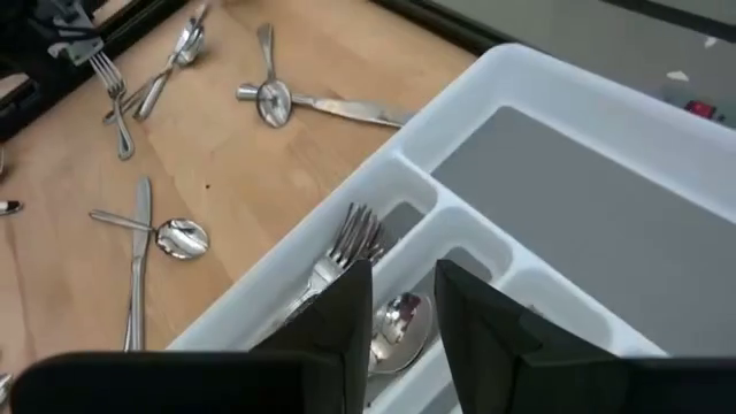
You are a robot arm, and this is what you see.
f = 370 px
(1) From the wrist camera view, how far is the fork at (352, 240) from the fingertips?
Solution: around 0.158m
